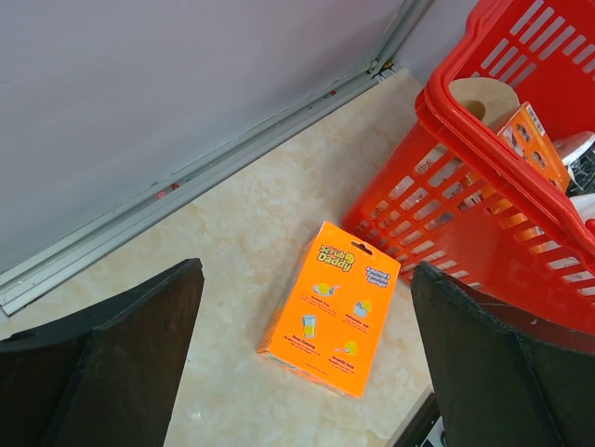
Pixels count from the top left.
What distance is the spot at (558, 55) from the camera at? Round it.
17 inches.

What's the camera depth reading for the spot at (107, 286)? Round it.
13 inches.

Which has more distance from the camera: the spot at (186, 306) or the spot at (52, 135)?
The spot at (52, 135).

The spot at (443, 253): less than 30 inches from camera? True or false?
True.

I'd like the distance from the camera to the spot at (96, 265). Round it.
14 inches.

